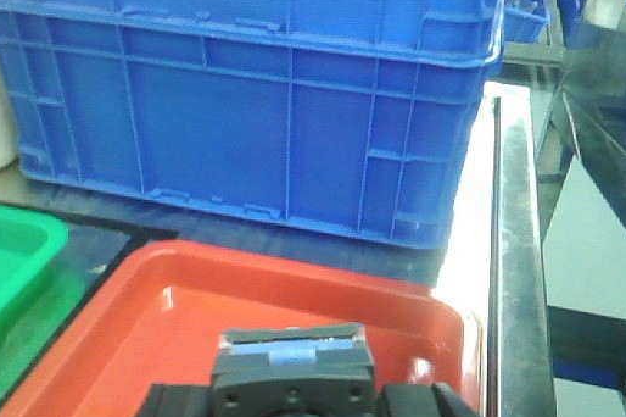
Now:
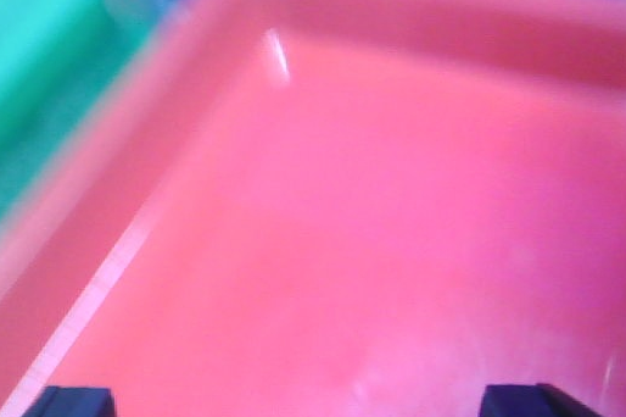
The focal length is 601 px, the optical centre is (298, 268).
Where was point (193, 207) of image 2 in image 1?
[116, 392]
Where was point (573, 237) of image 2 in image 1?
hidden
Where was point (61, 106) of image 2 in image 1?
[21, 331]
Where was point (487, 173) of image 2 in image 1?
hidden
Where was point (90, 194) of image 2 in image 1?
[58, 383]
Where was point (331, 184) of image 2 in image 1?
[204, 374]
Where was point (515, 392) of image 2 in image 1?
on the gripper
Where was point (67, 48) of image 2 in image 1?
[31, 295]
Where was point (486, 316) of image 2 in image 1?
out of view
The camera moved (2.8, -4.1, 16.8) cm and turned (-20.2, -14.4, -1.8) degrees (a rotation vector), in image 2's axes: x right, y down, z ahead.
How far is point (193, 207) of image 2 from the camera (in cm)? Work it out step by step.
In image 1: (116, 392)
Lens distortion: small
Without the rotation = (116, 392) rotated by (20.2, 14.4, 1.8) degrees = (274, 173)
Disparity in x = 274 − 193 = 81 px
Pixels from centre = 274 − 298 = -24 px
Depth = (focal length × move right − pixels from centre × move ahead) / disparity = (601 × 2.8 − (-24) × 16.8) / 81 = (1682.8 − (-403.2)) / 81 = 2086 / 81 = 25.8 cm
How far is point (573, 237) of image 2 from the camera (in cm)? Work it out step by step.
In image 1: hidden, so can't triangulate
Depth by eye ≈ 21.9 cm
